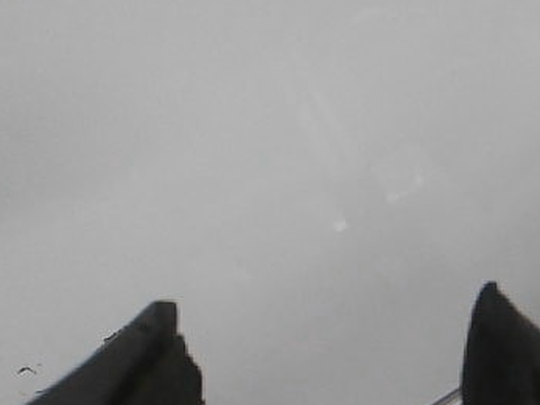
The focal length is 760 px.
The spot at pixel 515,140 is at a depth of thirty-eight centimetres.
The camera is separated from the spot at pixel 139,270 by thirty-three centimetres.
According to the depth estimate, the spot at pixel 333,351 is thirty-nine centimetres from the camera.
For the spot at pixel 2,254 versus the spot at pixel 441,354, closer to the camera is the spot at pixel 2,254.
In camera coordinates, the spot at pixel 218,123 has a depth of thirty-two centimetres.
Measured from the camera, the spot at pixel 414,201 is thirty-seven centimetres away.
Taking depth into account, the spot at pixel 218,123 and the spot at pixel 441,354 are nineteen centimetres apart.
